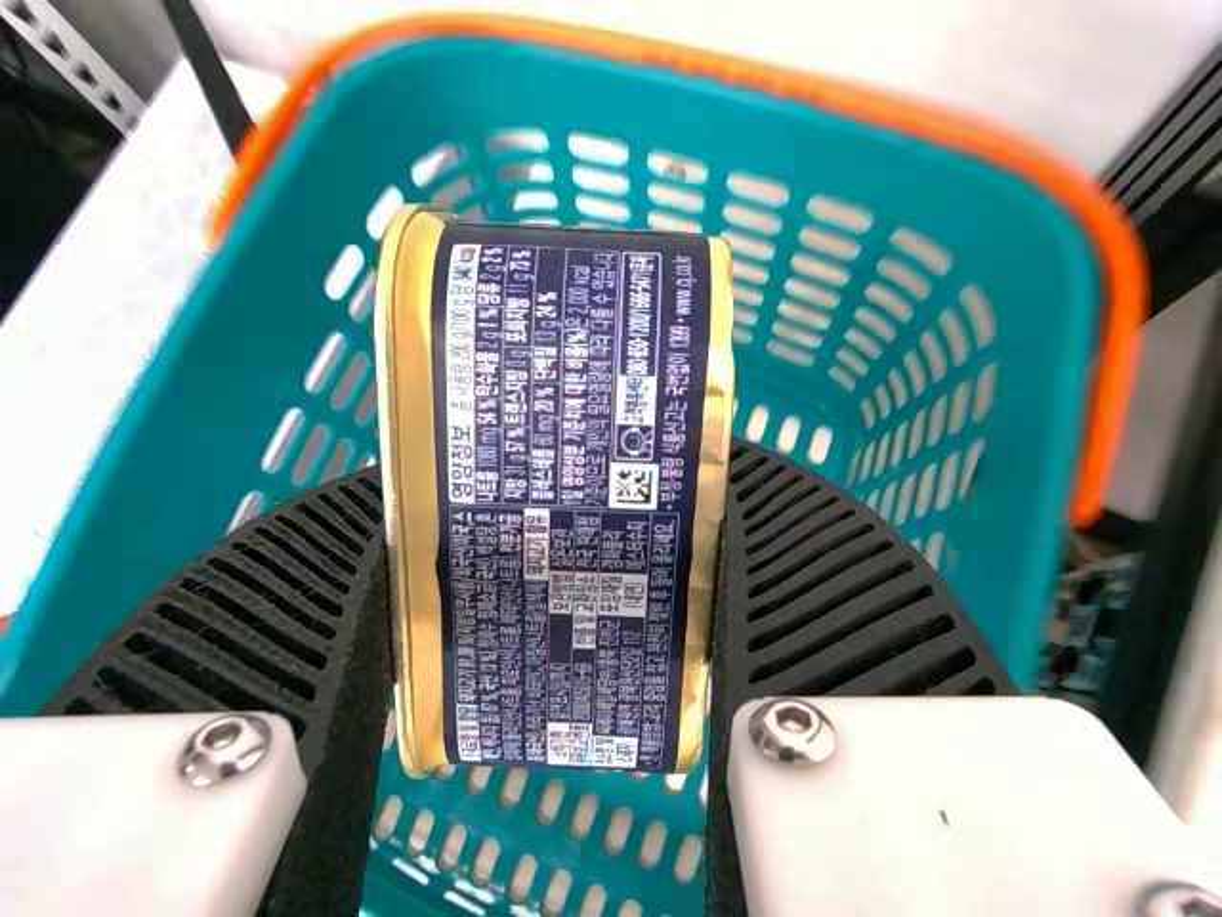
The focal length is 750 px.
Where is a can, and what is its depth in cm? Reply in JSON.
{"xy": [554, 362], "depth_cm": 10.3}
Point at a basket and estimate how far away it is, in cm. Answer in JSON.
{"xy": [936, 281], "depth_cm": 28.5}
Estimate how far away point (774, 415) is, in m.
0.420
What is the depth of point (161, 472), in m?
0.232
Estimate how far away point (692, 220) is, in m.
0.338
